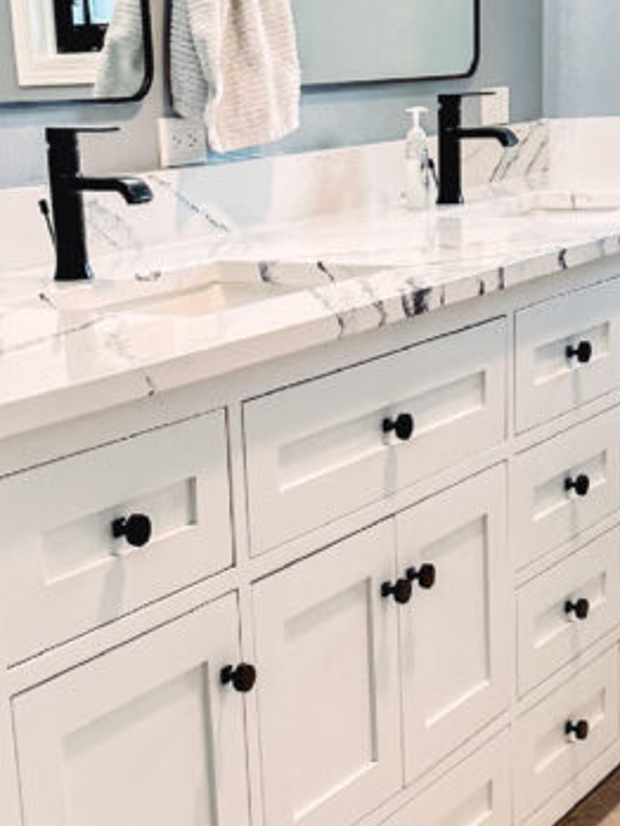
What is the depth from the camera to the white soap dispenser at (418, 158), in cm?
302.1
